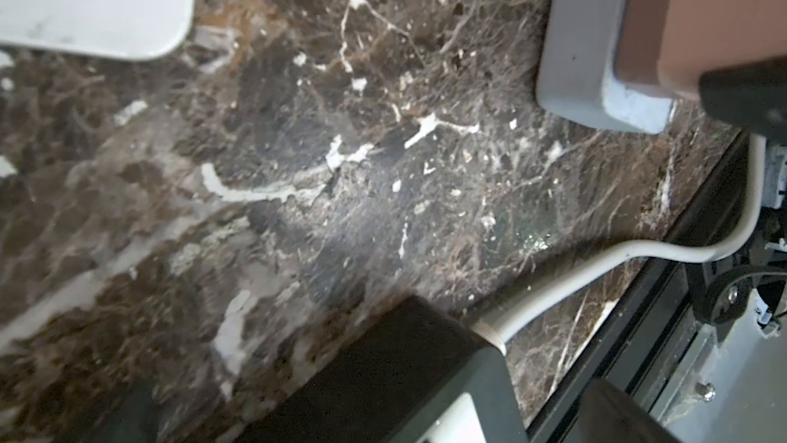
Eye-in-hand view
From the wrist cam's point of view, where is the black multi-socket power strip near (350, 430) relative to the gripper's aim, horizontally and vertically? -> Left by 3mm; down by 14mm.
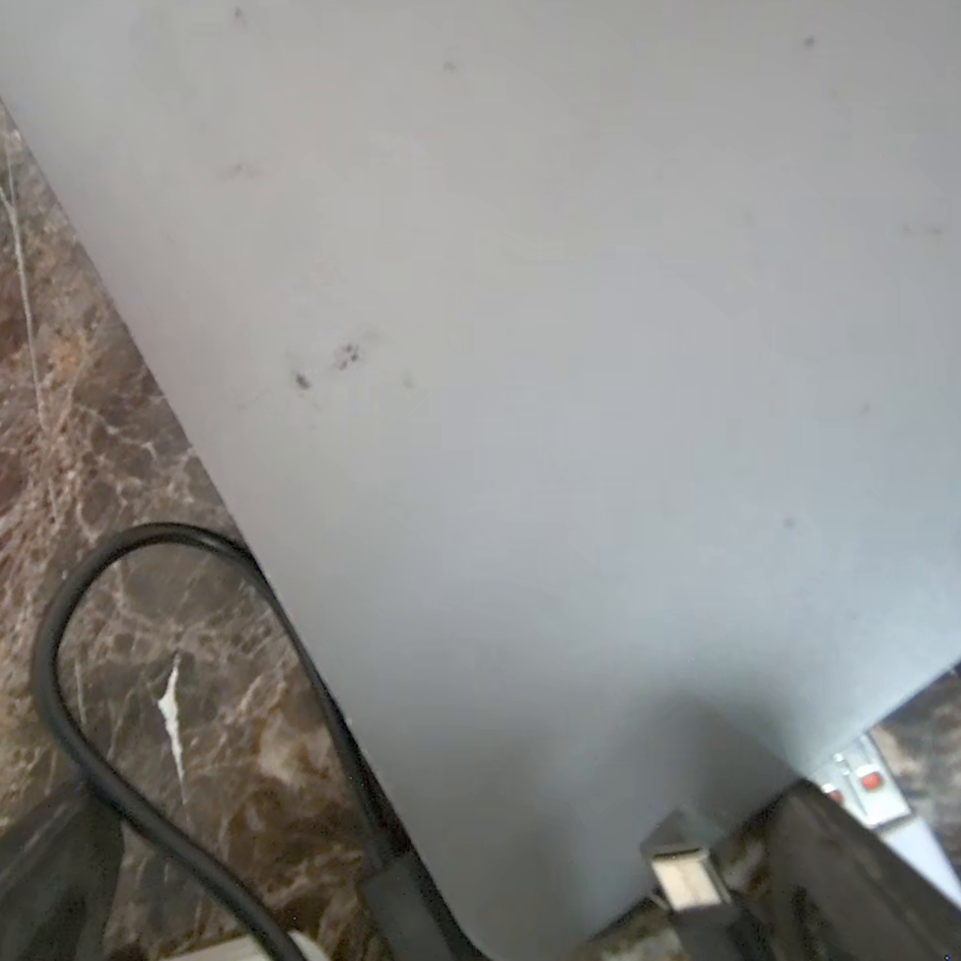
From the wrist cam's point of view, where is the dark grey laptop near (673, 260) relative to the gripper's aim, horizontally and vertically? -> Right by 37mm; up by 65mm.
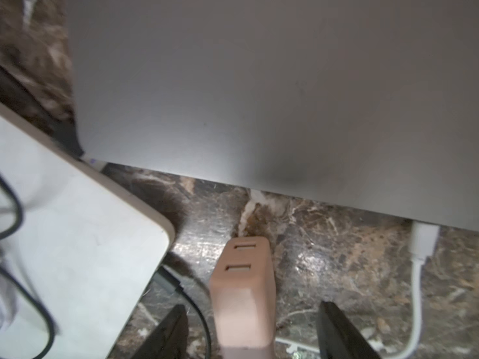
From the wrist cam's point of view, where is the dark grey laptop relative to the gripper's aim, horizontally and vertically? -> Right by 25mm; up by 79mm.
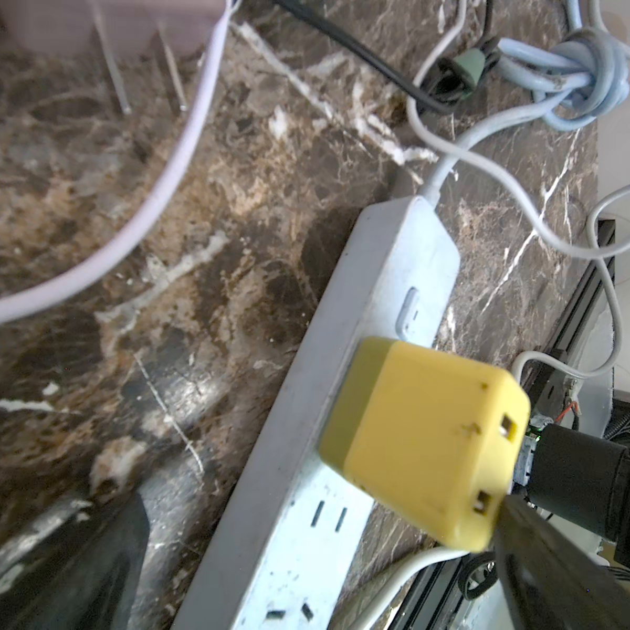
From the wrist cam's point of view, where is the pale power strip near (393, 273) relative to the gripper's aim, horizontally and vertically? -> Right by 28mm; up by 44mm.
